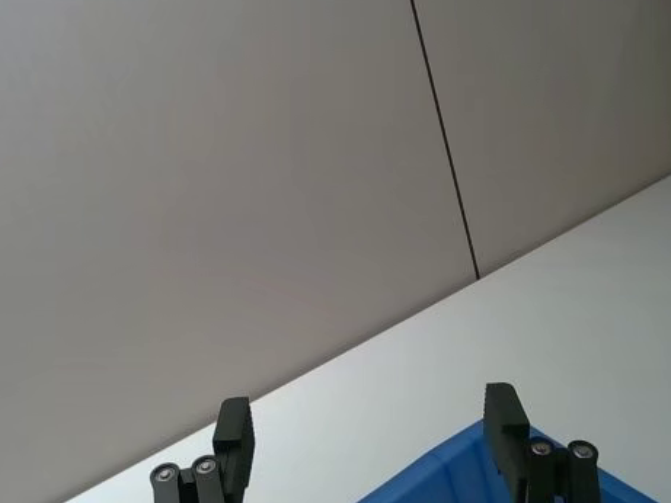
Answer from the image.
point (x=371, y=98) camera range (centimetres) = 55.8
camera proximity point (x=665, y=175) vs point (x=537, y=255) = point (x=537, y=255)
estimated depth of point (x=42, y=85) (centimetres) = 43.3
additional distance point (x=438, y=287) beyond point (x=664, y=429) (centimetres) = 24.5
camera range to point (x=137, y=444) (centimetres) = 52.5
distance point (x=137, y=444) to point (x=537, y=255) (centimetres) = 46.8
